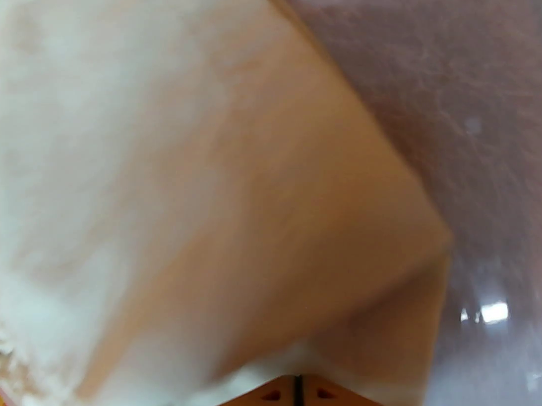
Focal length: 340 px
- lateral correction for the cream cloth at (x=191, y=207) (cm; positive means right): -3.1
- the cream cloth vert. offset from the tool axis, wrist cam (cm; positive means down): -4.3
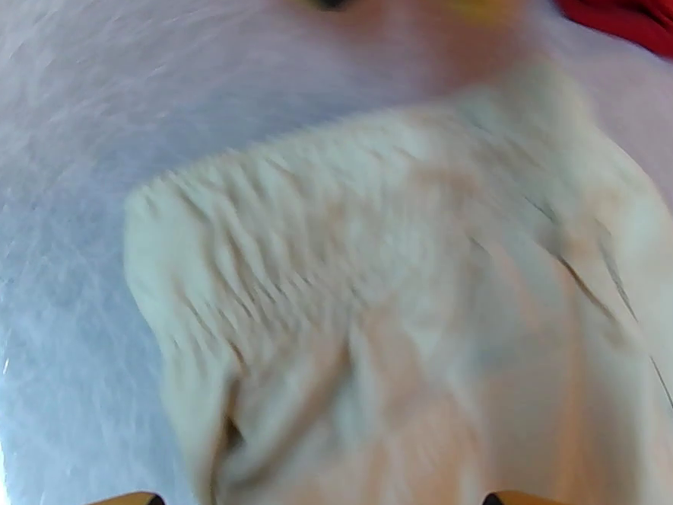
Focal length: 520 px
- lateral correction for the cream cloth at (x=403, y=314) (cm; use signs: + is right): 3.1
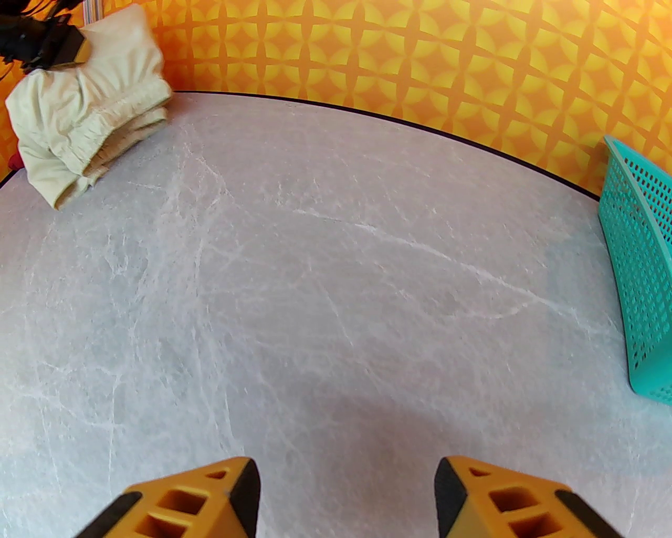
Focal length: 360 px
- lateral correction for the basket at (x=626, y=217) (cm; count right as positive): 30.5
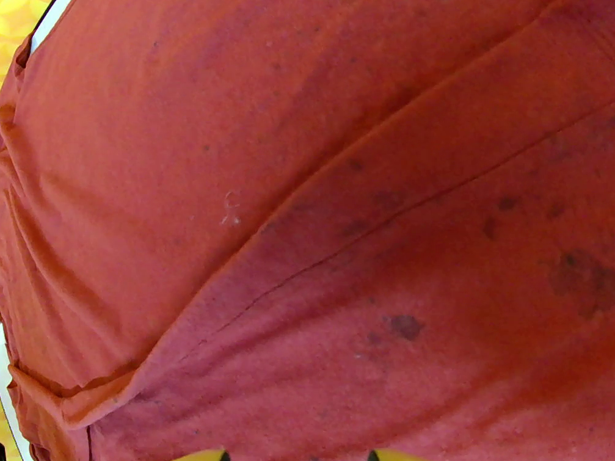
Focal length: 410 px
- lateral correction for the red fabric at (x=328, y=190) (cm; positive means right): 1.2
